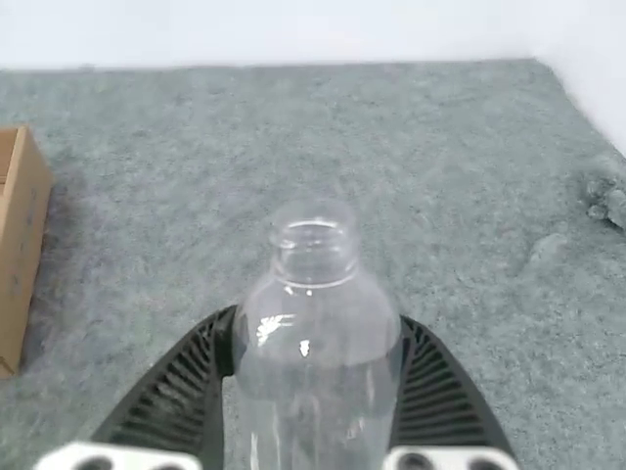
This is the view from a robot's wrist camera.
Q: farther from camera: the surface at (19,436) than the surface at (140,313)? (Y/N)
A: N
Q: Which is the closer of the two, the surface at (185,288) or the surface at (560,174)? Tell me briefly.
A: The surface at (185,288), by the look of it.
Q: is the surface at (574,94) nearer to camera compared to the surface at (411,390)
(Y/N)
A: N
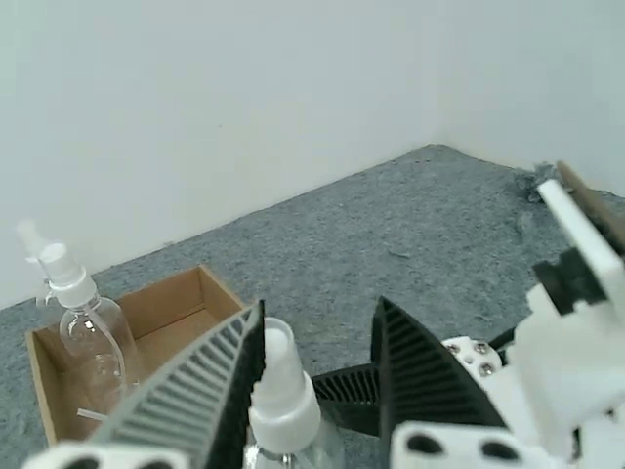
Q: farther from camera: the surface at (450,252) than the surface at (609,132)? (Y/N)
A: N
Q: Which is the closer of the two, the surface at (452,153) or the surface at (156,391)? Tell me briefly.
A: The surface at (156,391), by the look of it.
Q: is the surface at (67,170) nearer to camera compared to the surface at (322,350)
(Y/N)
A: N
